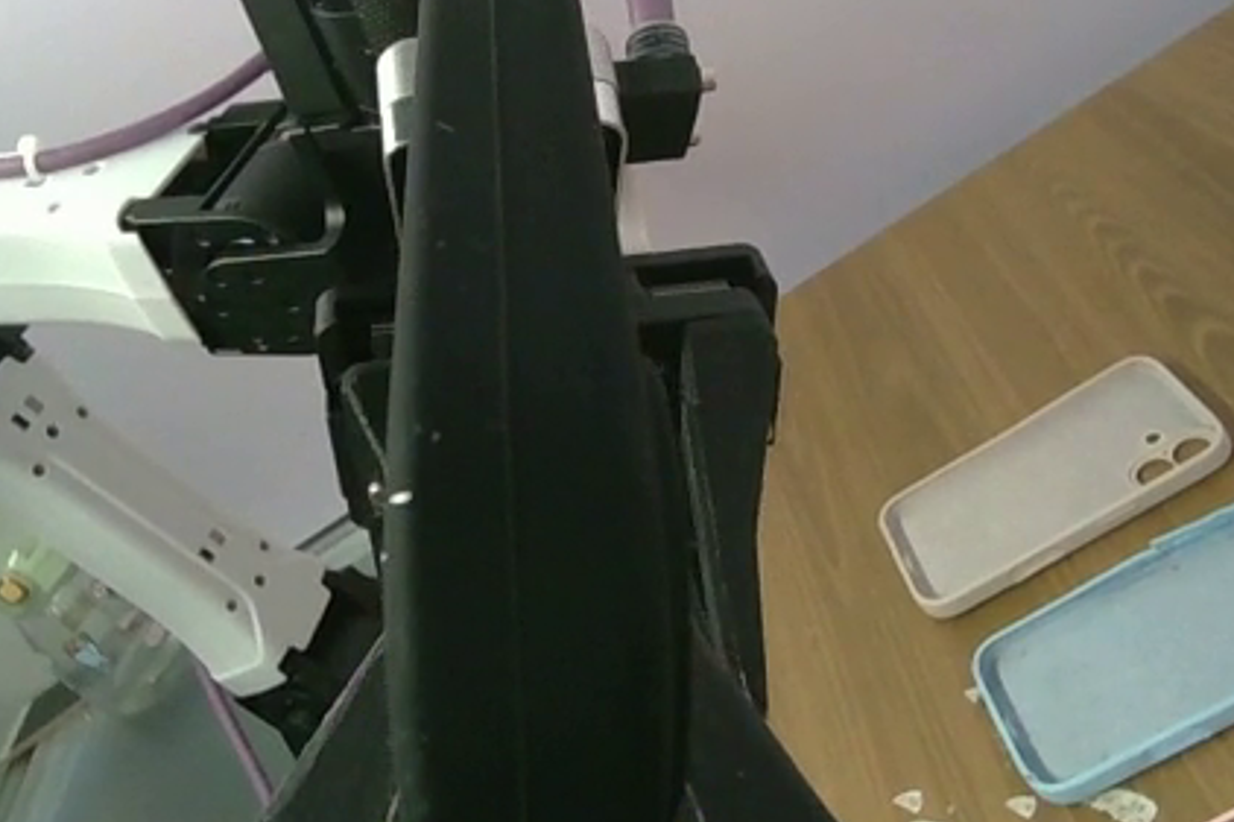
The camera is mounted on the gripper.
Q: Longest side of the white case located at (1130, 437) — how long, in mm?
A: about 152 mm
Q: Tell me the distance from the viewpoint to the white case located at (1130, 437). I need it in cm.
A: about 51.4 cm
